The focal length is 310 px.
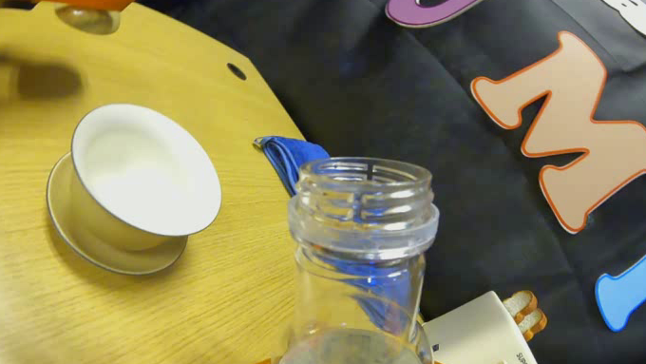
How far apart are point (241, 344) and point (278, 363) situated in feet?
0.380

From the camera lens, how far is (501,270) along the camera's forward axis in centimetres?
46.6

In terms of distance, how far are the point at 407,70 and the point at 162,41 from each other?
497mm

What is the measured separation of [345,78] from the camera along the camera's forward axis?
0.659 m

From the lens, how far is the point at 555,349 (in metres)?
0.376

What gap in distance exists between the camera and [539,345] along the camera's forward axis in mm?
397

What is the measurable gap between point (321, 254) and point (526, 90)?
59.5cm

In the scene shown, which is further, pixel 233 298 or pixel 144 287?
pixel 233 298

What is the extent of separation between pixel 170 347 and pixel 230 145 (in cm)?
32.3

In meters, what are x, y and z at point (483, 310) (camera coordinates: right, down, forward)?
(0.230, 0.203, 0.358)

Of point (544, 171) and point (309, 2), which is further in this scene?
point (309, 2)

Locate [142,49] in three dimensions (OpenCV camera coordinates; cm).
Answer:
(-29.9, -26.0, 38.8)

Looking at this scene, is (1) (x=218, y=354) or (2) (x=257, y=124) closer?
(1) (x=218, y=354)

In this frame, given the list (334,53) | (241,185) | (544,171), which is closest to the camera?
(241,185)

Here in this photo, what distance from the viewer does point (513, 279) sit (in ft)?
1.481

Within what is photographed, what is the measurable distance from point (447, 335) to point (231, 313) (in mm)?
308

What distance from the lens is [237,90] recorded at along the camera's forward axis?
23.25 inches

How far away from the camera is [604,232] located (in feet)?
1.229

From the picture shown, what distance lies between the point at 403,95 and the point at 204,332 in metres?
0.577

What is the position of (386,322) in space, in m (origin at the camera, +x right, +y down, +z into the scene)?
(0.020, 0.050, 0.086)

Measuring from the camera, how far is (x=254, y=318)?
220mm

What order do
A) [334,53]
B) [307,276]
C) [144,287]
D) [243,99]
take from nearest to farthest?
[307,276] → [144,287] → [243,99] → [334,53]

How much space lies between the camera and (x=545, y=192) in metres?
0.443
